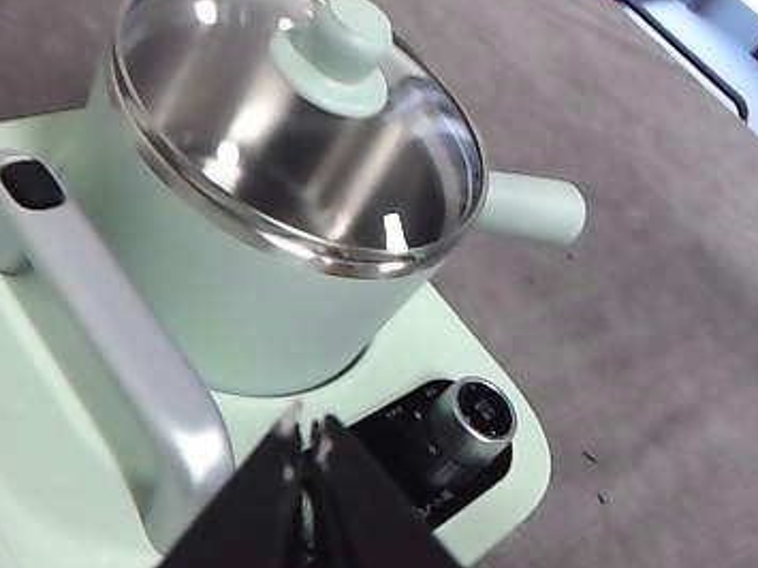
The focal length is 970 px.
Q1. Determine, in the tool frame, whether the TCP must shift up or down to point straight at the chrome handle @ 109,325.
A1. down

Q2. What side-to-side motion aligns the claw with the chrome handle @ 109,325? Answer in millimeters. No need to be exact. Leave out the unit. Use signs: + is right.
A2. -59

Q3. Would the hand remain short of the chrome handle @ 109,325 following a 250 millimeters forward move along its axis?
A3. no

